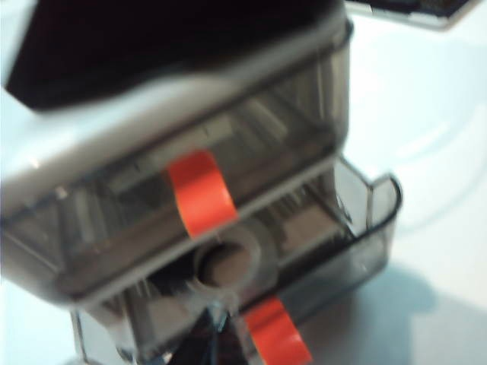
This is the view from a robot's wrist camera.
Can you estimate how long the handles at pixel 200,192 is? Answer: ~25mm
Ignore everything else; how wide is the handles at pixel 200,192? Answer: ~16mm
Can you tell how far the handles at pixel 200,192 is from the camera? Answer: ~108mm
